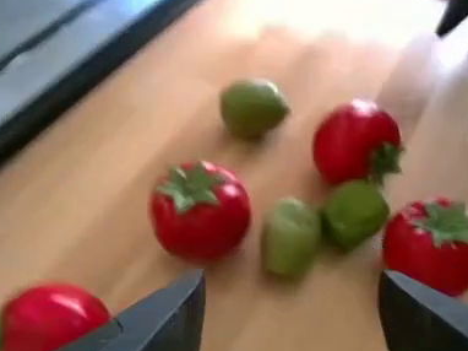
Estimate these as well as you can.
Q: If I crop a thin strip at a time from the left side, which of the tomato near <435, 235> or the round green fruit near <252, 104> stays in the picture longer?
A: the tomato
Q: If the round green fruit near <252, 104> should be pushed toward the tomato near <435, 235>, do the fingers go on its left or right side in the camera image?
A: left
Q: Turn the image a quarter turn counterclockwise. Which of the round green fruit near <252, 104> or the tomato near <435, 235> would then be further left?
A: the round green fruit
